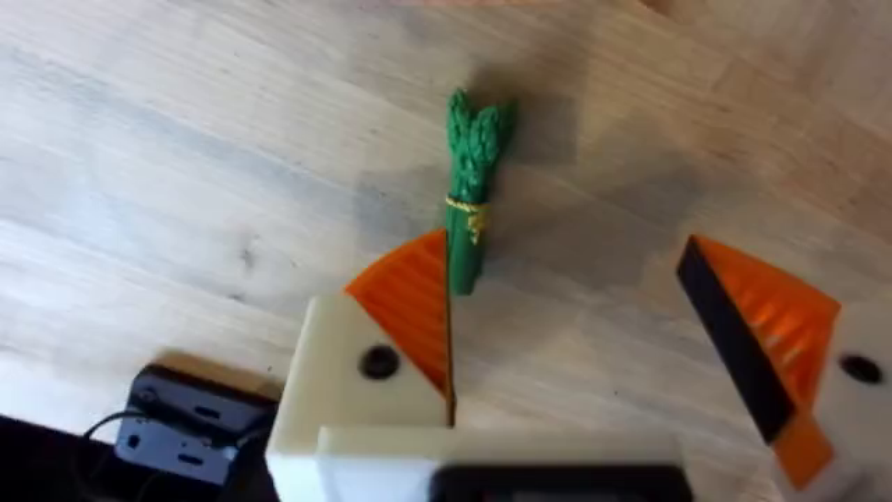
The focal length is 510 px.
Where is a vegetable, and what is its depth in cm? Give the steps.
Position in the image: (473, 183)
Opposite edges: (458, 295), (482, 107)
Apparent size = √((482 − 458)² + (295 − 107)²) = 190 px
Physical size ≈ 9.9 cm
Depth = focal length × physical size ÷ apparent size = 510 × 9.9 ÷ 190 = 26.6 cm
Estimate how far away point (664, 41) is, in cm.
26.5
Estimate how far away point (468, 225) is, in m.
0.263
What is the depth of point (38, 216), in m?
0.265
